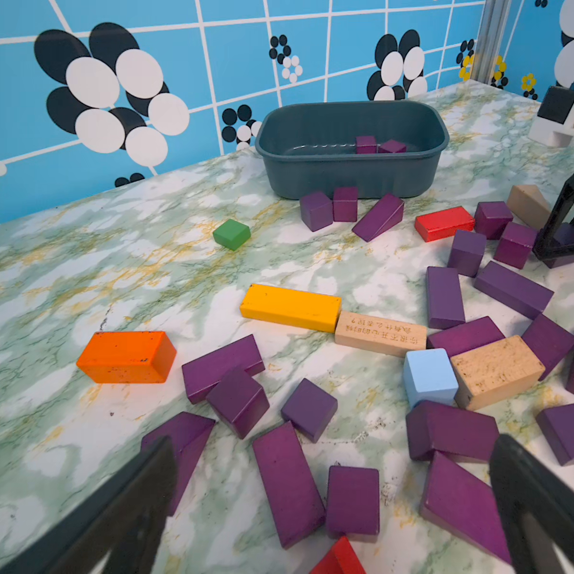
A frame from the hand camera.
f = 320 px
**To set a block down between the light-blue cube near (x=431, y=376) and the long purple brick near (x=288, y=483) in the image, which side of the long purple brick near (x=288, y=483) should it go on, right or left?**
right

**To avoid crossing, the arm entering from the image's left edge should take which object, the long purple brick near (x=288, y=483) or the light-blue cube near (x=431, y=376)?**
the long purple brick

